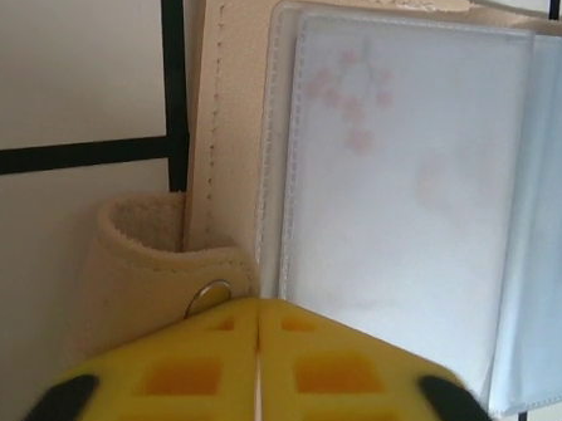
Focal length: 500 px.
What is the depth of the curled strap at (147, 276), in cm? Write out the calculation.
Real size ≈ 2.2 cm
Endpoints: (118, 199), (166, 324)
Apparent size = √((166 - 118)² + (324 - 199)²) = 134 px
Depth = focal length · real size / apparent size = 500 · 2.2 / 134 = 8.2 cm
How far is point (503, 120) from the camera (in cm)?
11.1
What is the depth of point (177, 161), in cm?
8.8
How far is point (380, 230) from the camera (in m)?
0.10
